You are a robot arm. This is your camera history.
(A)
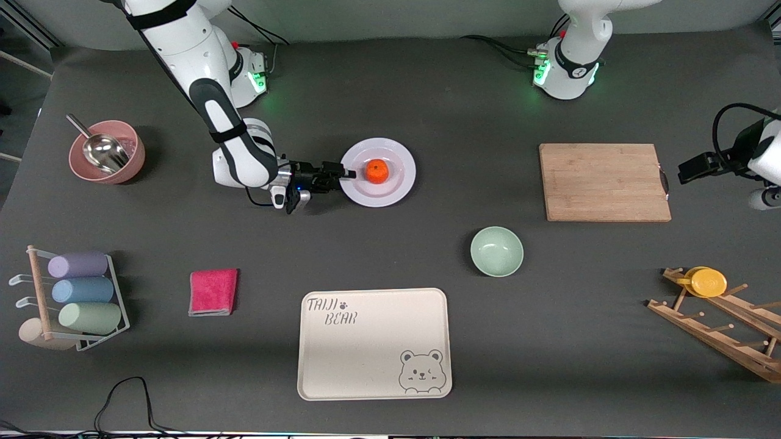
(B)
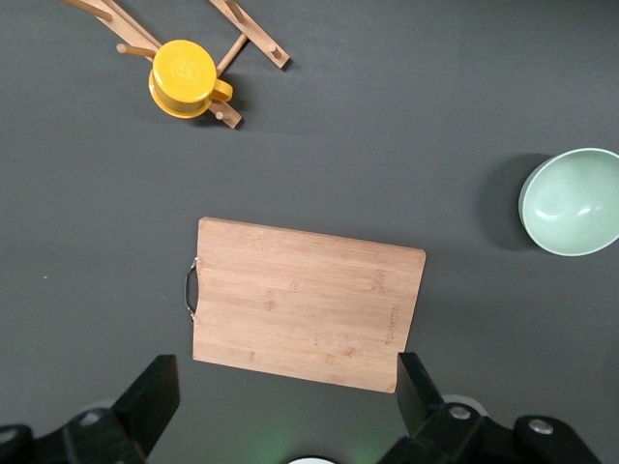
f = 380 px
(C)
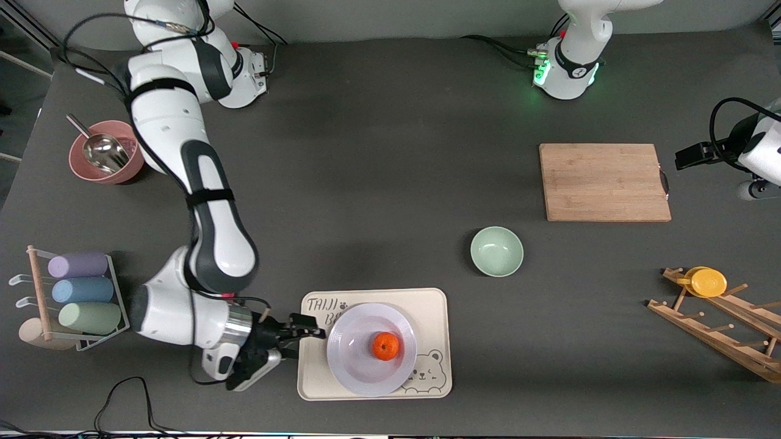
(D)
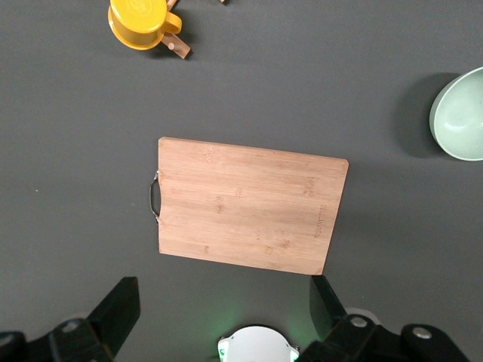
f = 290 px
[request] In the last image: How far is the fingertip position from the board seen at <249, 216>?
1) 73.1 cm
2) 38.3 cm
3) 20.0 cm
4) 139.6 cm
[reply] 2)
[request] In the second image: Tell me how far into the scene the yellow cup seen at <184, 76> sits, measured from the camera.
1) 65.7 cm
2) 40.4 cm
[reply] 2)
